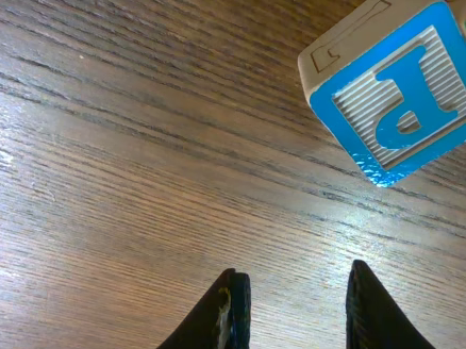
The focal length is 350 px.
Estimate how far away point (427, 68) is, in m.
0.07
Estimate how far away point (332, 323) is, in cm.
15.8
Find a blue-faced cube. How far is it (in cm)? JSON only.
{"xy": [397, 94], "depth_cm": 6.8}
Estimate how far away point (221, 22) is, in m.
0.09
